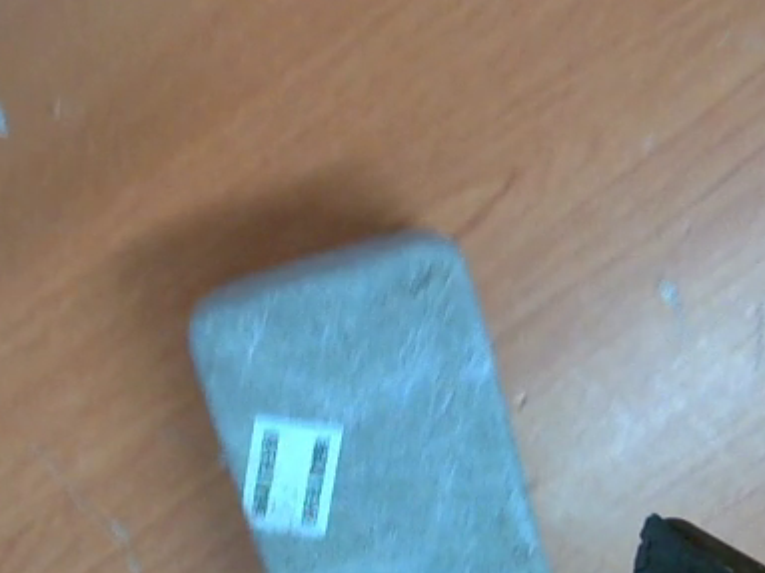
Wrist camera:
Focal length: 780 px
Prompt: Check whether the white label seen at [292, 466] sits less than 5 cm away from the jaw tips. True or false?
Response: False.

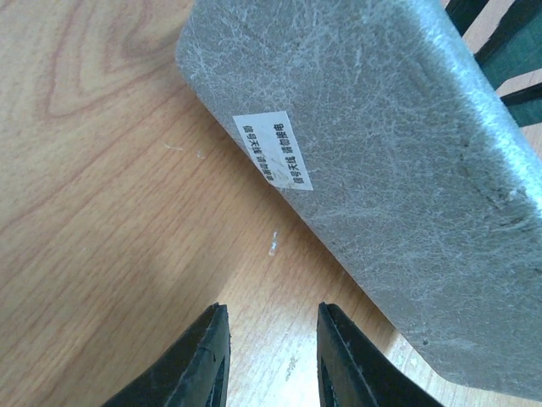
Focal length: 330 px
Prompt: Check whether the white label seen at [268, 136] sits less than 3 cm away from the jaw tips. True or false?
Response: False.

